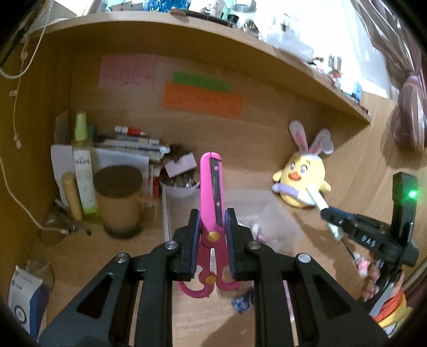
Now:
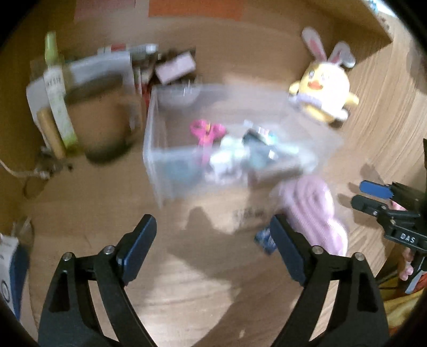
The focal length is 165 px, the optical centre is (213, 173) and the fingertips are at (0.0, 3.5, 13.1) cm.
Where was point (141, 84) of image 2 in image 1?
[153, 176]
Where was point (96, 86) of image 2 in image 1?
[121, 183]
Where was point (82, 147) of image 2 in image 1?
[102, 221]
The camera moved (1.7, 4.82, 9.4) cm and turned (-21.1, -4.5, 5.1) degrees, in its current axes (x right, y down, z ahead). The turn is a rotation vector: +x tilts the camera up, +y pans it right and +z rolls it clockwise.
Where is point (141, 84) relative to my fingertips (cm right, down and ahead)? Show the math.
In image 1: (153, 176)
Lens distortion: too large to triangulate
Depth by eye ≈ 23.3 cm
Right of the camera ≈ -12.3 cm
Down from the camera ≈ -15.2 cm
From the fingertips = (right, down, depth) - fingertips = (-12.3, -15.2, 23.3) - (0.0, 3.5, 13.1) = (-12.3, -18.7, 10.2) cm
Is that point where the fingertips would close? no
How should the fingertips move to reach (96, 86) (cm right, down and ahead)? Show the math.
In image 1: (121, 183)
Lens distortion: too large to triangulate
Depth by eye ≈ 14.0 cm
Right of the camera ≈ -14.1 cm
Down from the camera ≈ -10.4 cm
From the fingertips = (right, down, depth) - fingertips = (-14.1, -10.4, 14.0) - (0.0, 3.5, 13.1) = (-14.1, -13.9, 0.9) cm
Is that point where the fingertips would close? no
